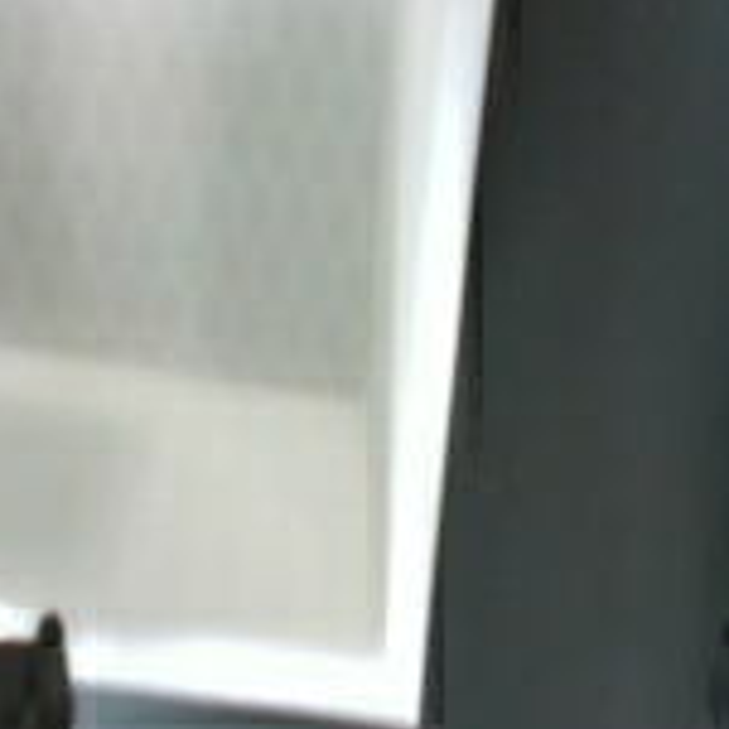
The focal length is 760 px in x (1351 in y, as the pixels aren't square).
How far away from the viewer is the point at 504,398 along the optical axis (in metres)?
0.14

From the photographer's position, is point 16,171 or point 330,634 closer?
point 330,634

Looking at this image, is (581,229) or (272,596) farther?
(581,229)

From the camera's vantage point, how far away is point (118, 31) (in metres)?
0.12

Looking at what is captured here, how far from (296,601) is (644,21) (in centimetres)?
7.6

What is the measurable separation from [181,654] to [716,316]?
0.318ft

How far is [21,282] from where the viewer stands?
12.2cm

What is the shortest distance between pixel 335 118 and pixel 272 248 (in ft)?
0.05

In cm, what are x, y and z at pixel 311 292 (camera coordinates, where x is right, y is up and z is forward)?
(-0.9, 0.7, 12.7)

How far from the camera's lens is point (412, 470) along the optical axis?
0.09 meters

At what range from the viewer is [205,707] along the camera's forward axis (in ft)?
0.48

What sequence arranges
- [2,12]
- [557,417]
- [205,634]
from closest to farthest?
[205,634]
[2,12]
[557,417]

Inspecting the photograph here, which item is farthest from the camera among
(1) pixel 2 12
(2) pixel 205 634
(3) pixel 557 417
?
(3) pixel 557 417

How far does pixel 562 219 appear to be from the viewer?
0.13 meters

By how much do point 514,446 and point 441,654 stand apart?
0.088 feet

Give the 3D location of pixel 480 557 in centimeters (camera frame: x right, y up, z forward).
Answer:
(2.1, -2.0, 14.2)

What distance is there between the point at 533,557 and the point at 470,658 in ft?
0.05

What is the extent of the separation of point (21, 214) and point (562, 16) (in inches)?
3.47

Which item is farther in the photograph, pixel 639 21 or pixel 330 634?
pixel 639 21

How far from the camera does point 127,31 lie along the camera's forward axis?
115mm

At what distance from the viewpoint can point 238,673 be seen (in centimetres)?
9.0

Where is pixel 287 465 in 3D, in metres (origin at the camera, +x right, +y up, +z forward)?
(-0.012, -0.009, 0.115)

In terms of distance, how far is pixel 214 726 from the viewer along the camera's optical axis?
14.7cm
